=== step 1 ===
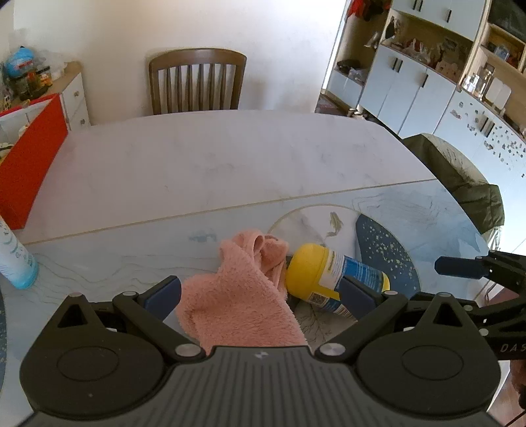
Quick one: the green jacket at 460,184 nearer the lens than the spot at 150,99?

Yes.

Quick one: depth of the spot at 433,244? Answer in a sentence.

Along the camera's viewing axis, the spot at 433,244 is 369 millimetres out.

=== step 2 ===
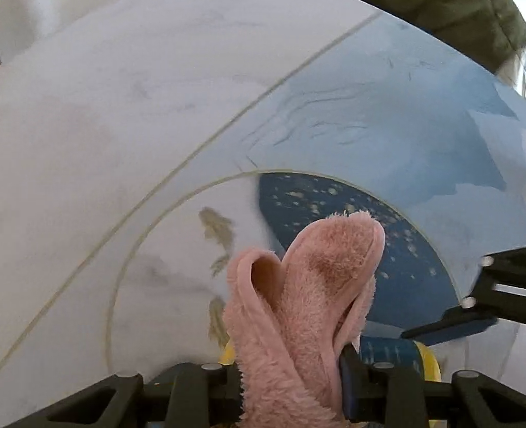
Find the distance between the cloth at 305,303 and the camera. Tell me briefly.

The cloth at 305,303 is at a depth of 123 millimetres.

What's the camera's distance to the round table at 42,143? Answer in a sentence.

From where the picture was taken, the round table at 42,143 is about 306 millimetres away.

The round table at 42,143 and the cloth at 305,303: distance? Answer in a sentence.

A straight line from the round table at 42,143 to the cloth at 305,303 would be 297 millimetres long.

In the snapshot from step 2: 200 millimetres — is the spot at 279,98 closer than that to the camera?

No.

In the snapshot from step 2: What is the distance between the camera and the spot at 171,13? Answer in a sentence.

The range from the camera to the spot at 171,13 is 429 millimetres.

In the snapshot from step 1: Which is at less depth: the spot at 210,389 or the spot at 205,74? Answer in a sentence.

In the depth comparison of the spot at 210,389 and the spot at 205,74, the closer one is the spot at 210,389.

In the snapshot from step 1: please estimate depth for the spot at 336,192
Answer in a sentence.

Measured from the camera, the spot at 336,192 is 409 millimetres away.

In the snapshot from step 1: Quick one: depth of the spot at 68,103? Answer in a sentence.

Judging by eye, the spot at 68,103 is 608 millimetres from the camera.

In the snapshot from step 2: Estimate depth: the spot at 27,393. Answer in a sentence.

The estimated depth of the spot at 27,393 from the camera is 198 millimetres.

